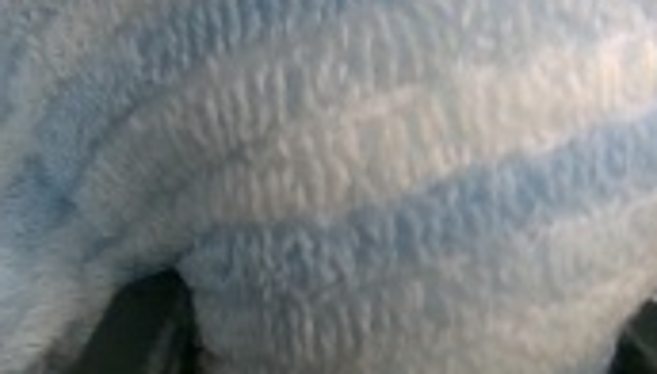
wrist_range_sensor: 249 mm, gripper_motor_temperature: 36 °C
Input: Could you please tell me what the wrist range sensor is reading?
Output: The wrist range sensor is reading 249 mm.
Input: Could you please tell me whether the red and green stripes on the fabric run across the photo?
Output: The stripes do run across the photo, but they are blue and whitish or beige rather than red and green.
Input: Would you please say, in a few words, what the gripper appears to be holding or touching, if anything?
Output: Possibly the fluffy fabric; contact is unclear
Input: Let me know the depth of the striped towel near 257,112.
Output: Looks like 7.3 cm.
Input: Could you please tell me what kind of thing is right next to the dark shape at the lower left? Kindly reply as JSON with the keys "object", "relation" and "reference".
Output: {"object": "soft fabric", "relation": "next to", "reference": "dark shape at the lower left"}
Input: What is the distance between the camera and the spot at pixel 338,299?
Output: Roughly 7.3 cm from the viewpoint.
